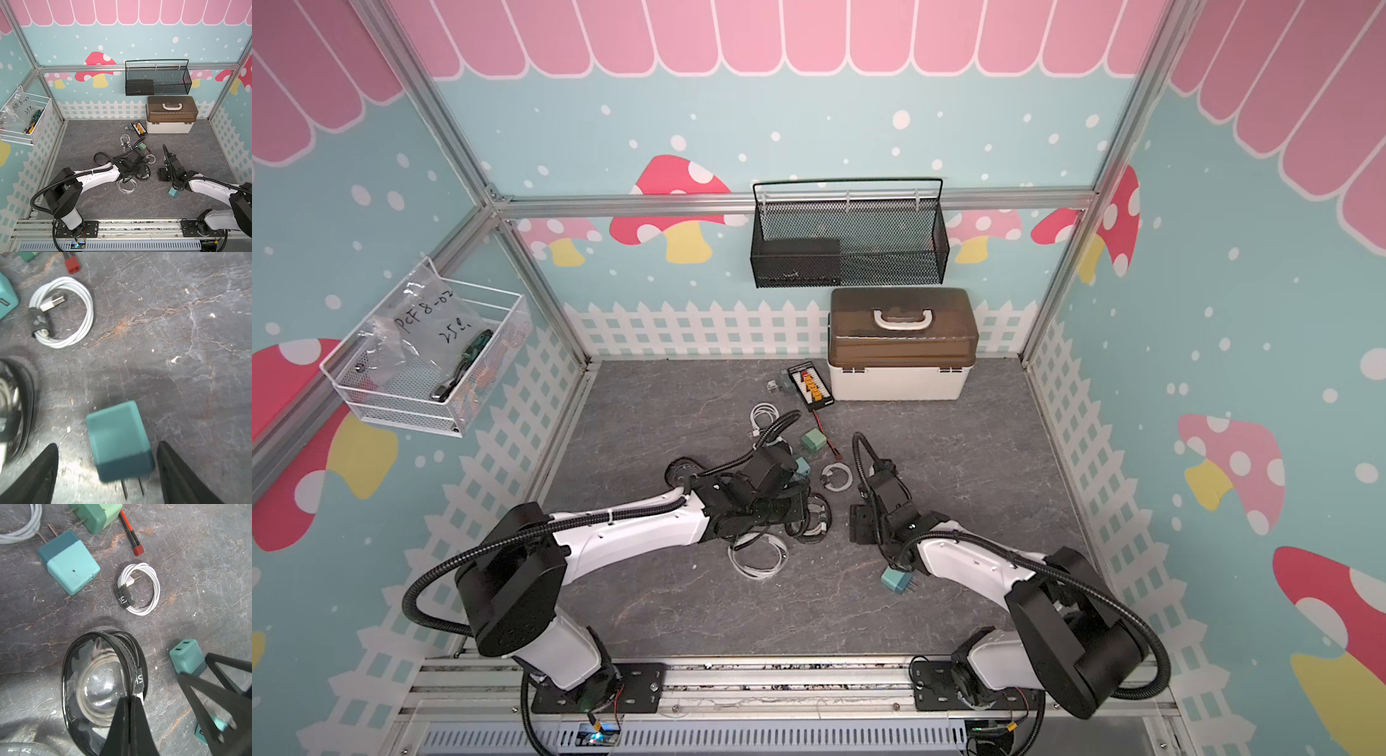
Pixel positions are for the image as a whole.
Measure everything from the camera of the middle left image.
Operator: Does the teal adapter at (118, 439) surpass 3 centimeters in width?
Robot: Yes
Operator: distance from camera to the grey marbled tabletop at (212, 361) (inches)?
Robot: Somewhere near 4.6 inches.
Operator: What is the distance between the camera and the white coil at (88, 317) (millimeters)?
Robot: About 135 millimeters.
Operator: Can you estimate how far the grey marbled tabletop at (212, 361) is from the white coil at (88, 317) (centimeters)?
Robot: That's roughly 11.5 centimeters.
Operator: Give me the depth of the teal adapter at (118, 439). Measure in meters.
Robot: Roughly 0.099 meters from the viewpoint.
